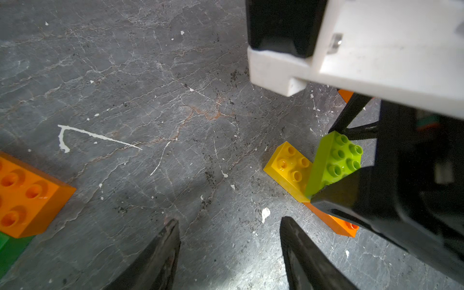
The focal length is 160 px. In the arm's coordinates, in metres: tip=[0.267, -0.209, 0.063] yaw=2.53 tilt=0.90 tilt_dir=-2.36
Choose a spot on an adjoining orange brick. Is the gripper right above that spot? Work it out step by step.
Adjoining orange brick: pixel (41, 198)
Where the gripper would land: (219, 225)
Offset right in the picture: about -0.121 m
Offset up in the picture: about 0.017 m
Picture right, in the arm's axes = (cos(yaw), sin(yaw)) = (cos(2.53), sin(2.53)) = (-0.819, 0.574)
Picture up, in the arm's axes = (-sin(yaw), cos(yaw)) = (-0.574, -0.819)
Move = offset right * picture right + offset up * picture up = -0.121 * (-0.819, 0.574) + 0.017 * (-0.574, -0.819) = (0.089, -0.083) m
Goal = tip + move = (0.267, -0.209) + (0.089, -0.083) = (0.356, -0.292) m
Distance to move = sqrt(0.089^2 + (-0.083)^2) = 0.122 m
Lined up (within 0.02 m)? 0.122 >= 0.02, so no
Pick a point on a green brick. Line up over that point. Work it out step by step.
Green brick: pixel (337, 160)
Where the gripper would land: (219, 225)
Offset right in the picture: about 0.098 m
Offset up in the picture: about 0.049 m
Picture right, in the arm's axes = (cos(yaw), sin(yaw)) = (cos(2.53), sin(2.53)) = (-0.819, 0.574)
Picture up, in the arm's axes = (-sin(yaw), cos(yaw)) = (-0.574, -0.819)
Move = offset right * picture right + offset up * picture up = 0.098 * (-0.819, 0.574) + 0.049 * (-0.574, -0.819) = (-0.108, 0.016) m
Goal = tip + move = (0.267, -0.209) + (-0.108, 0.016) = (0.159, -0.193) m
Distance to move = sqrt((-0.108)^2 + 0.016^2) = 0.109 m
Lined up before the move (within 0.02 m)? 0.109 >= 0.02, so no
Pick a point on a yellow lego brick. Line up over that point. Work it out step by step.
Yellow lego brick: pixel (287, 167)
Where the gripper would land: (219, 225)
Offset right in the picture: about 0.061 m
Offset up in the picture: about 0.046 m
Picture right, in the arm's axes = (cos(yaw), sin(yaw)) = (cos(2.53), sin(2.53)) = (-0.819, 0.574)
Picture up, in the arm's axes = (-sin(yaw), cos(yaw)) = (-0.574, -0.819)
Move = offset right * picture right + offset up * picture up = 0.061 * (-0.819, 0.574) + 0.046 * (-0.574, -0.819) = (-0.076, -0.003) m
Goal = tip + move = (0.267, -0.209) + (-0.076, -0.003) = (0.191, -0.212) m
Distance to move = sqrt((-0.076)^2 + (-0.003)^2) = 0.076 m
Lined up before the move (within 0.02 m)? 0.076 >= 0.02, so no
